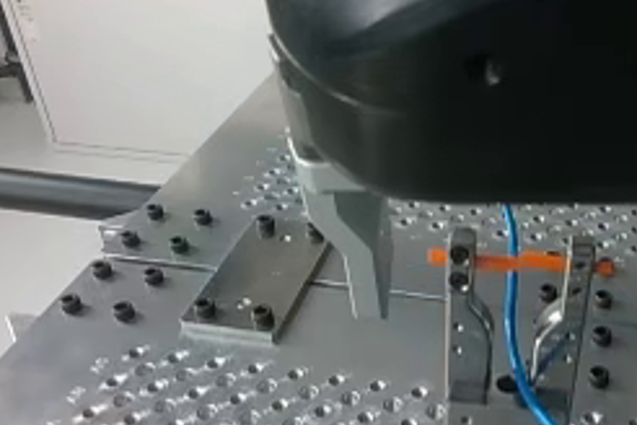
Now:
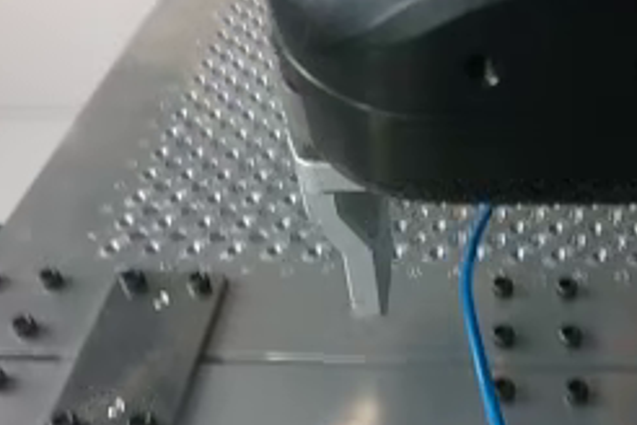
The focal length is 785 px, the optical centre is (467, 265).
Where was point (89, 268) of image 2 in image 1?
[231, 214]
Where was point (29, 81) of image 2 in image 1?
[166, 126]
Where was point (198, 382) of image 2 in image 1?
[306, 296]
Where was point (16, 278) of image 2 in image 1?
[176, 214]
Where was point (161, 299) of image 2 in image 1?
[285, 240]
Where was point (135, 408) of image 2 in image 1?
[259, 303]
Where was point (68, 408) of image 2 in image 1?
[208, 297]
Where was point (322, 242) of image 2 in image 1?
[412, 216]
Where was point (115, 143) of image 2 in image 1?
[258, 134]
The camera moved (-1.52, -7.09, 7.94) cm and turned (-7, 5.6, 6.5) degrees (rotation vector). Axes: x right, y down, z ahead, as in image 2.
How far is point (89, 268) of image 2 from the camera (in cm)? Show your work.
Match in image 1: (231, 214)
Lens distortion: small
Without the rotation = (231, 214) rotated by (7, -5.6, -6.5) degrees = (131, 146)
Parallax in y = 146 − 268 = -122 px
Pixels from centre = 146 − 265 = -119 px
Depth = (focal length × move down − pixels from centre × move ahead) ÷ parallax = (785 × (-7.09) − (-119) × 7.94) ÷ (-122) = (-5565.65 − (-944.86)) ÷ (-122) = -4620.79 ÷ (-122) = 37.9 cm
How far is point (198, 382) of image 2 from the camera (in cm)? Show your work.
Match in image 1: (306, 296)
Lens distortion: small
Without the rotation = (306, 296) rotated by (7, -5.6, -6.5) degrees = (223, 223)
Parallax in y = 223 − 382 = -159 px
Pixels from centre = 223 − 265 = -42 px
Depth = (focal length × move down − pixels from centre × move ahead) ÷ parallax = (785 × (-7.09) − (-42) × 7.94) ÷ (-159) = (-5565.65 − (-333.48)) ÷ (-159) = -5232.17 ÷ (-159) = 32.9 cm
